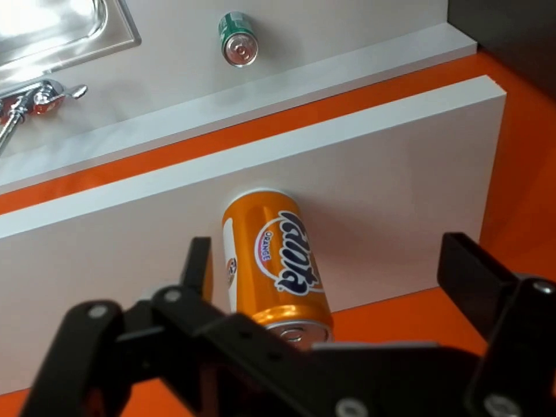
<question>the depth at point (336, 219)? Report lengths in meters.</question>
<answer>0.324</answer>
<question>Can you estimate how far point (454, 270) is from point (318, 26)? Report lengths in meters.</question>
<answer>0.666</answer>
<question>Measure how far point (81, 366) and point (419, 242) are from each other. Report lengths in meters.</question>
<answer>0.316</answer>
<question>What's the distance to point (318, 26) from the camera position? Report lengths in meters.</question>
<answer>0.732</answer>
<question>the depth at point (419, 242)? Report lengths in meters.</question>
<answer>0.360</answer>
<question>I need to know if point (425, 204) is closer than 0.5 metres to the camera.</question>
<answer>Yes.</answer>
<question>Where along the depth axis is point (81, 366), counting from the camera? Report lengths in meters.</question>
<answer>0.085</answer>
